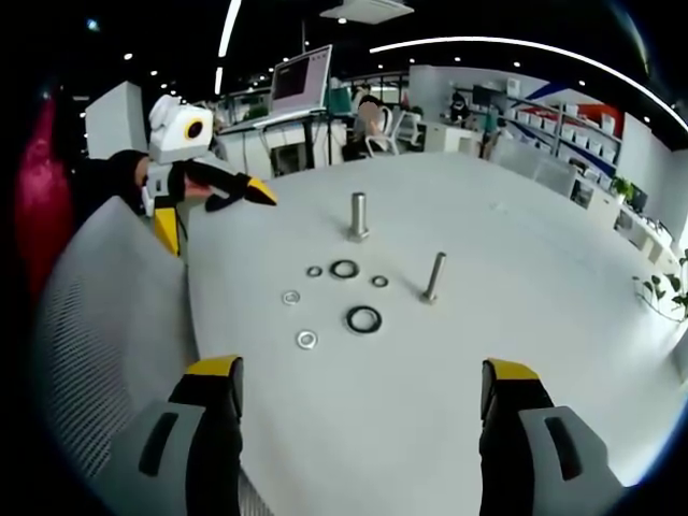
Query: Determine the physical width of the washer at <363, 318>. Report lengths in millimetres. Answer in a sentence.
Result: Measured across, the washer at <363, 318> comes to 33 mm.
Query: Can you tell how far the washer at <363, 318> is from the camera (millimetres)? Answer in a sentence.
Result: In this image, the depth of the washer at <363, 318> is roughly 215 mm.
